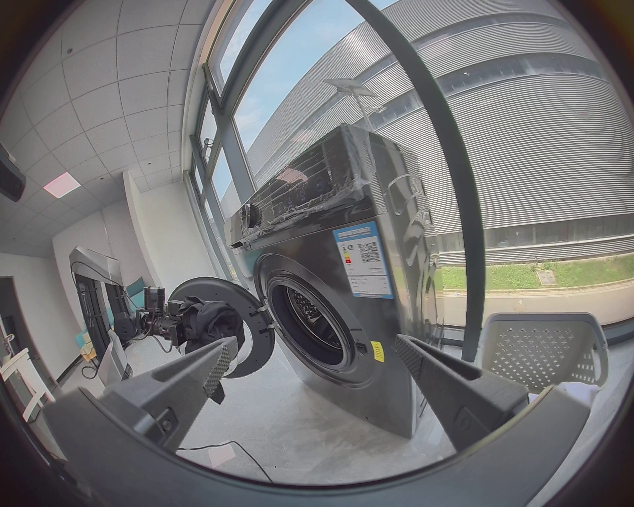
Query: Locate any machine and estimate the distance from the camera (mm).
Result: [342, 264], 260 millimetres
Query: So how far away from us is pixel [375, 393] in this picture? Report lengths in mm.
Result: around 340 millimetres
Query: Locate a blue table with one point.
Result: I can't find the blue table in this picture.
Query: Estimate the camera's range to pixel [345, 132]. Report lengths in mm.
Result: around 180 millimetres
